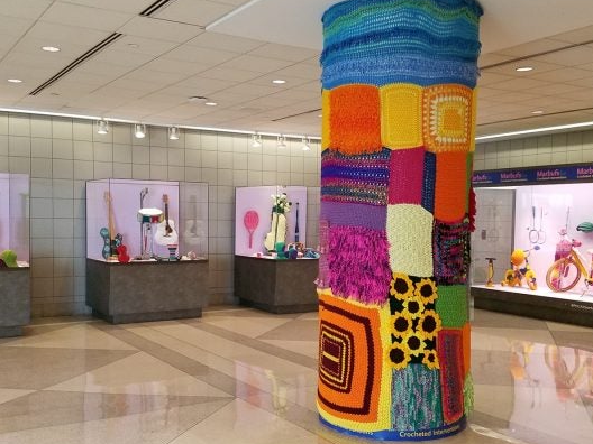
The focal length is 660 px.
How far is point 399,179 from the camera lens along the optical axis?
440 centimetres

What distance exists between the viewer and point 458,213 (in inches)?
179

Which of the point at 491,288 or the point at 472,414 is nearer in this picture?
the point at 472,414

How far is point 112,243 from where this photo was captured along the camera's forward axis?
9638mm

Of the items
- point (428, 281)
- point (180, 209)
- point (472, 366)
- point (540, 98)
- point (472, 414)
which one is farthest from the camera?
point (180, 209)

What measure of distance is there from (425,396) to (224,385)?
2.23m

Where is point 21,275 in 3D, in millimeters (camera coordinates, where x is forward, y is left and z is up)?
(8250, 3450, -670)

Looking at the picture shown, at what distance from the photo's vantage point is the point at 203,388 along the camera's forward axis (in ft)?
19.6

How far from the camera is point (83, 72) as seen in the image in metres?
6.87

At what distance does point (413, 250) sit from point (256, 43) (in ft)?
8.04

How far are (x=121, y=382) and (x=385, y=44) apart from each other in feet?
12.8

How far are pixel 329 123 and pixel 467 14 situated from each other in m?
1.18

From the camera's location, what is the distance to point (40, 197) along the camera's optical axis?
991cm

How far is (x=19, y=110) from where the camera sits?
31.1ft

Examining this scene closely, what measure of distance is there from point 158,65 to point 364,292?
3.43 meters

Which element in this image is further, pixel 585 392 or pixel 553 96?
pixel 553 96

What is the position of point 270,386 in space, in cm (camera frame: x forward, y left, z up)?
(604, 24, -151)

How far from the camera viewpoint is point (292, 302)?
10558 millimetres

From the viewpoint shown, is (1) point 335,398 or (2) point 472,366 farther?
(2) point 472,366

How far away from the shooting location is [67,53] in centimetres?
606

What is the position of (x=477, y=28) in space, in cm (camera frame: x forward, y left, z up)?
(460, -125, 134)

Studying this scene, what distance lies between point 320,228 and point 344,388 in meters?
1.18

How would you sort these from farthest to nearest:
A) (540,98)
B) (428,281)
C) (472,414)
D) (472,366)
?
(540,98) → (472,366) → (472,414) → (428,281)
